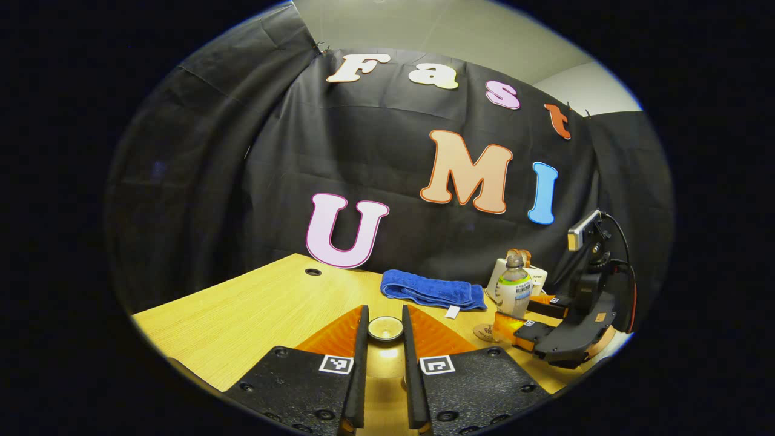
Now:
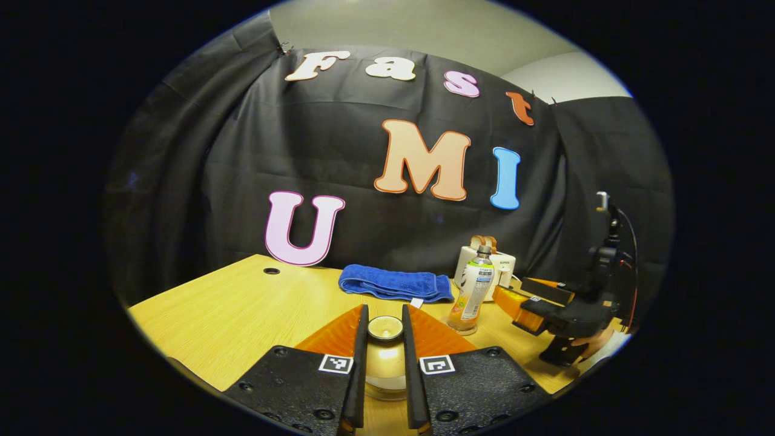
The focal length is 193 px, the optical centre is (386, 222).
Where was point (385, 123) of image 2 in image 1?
[432, 133]
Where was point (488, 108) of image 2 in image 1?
[528, 120]
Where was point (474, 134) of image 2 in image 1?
[515, 148]
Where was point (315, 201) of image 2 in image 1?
[359, 205]
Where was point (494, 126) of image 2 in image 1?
[534, 140]
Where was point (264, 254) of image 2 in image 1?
[305, 254]
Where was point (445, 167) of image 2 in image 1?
[488, 180]
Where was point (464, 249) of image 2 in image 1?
[499, 261]
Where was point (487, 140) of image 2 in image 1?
[527, 155]
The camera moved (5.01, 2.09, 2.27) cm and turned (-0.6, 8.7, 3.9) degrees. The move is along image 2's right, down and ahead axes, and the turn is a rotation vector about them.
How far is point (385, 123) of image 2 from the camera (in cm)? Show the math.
Match in image 1: (432, 133)
Lens distortion: too large to triangulate
Depth by eye ≈ 64.7 cm
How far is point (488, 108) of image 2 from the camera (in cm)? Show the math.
Match in image 1: (528, 120)
Lens distortion: too large to triangulate
Depth by eye ≈ 68.0 cm
